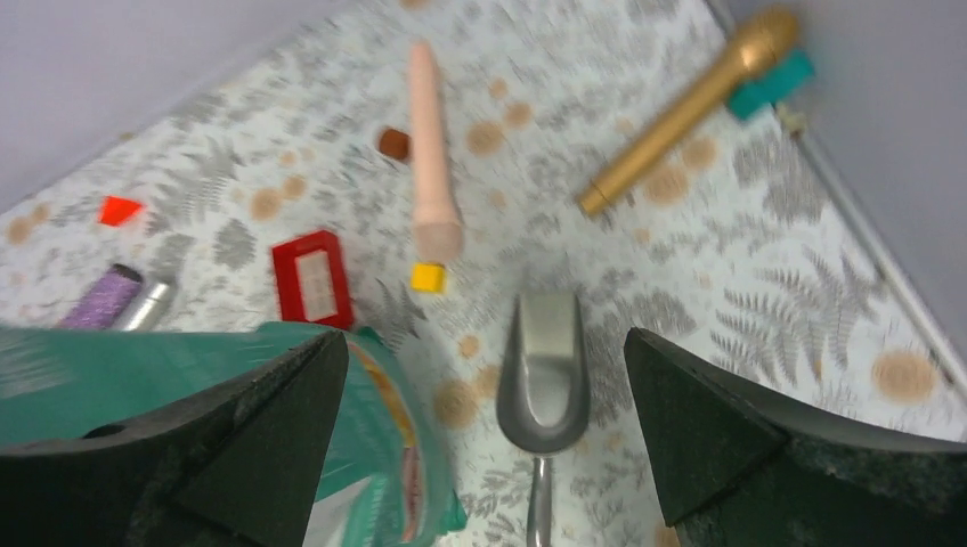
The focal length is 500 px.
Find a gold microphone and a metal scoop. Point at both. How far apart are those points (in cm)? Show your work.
Gold microphone: at (760, 45), depth ≈ 40.9 cm
Metal scoop: at (545, 390), depth ≈ 41.8 cm
Offset in the image plane ≈ 34.1 cm
Depth offset = 41.8 - 40.9 = 0.9 cm
Straight-line distance = √(offset in the image plane² + depth offset²) = √(34.1² + 0.9²) = 34.1 cm
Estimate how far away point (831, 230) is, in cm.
40.9
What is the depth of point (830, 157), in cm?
42.0
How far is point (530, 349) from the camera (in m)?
0.430
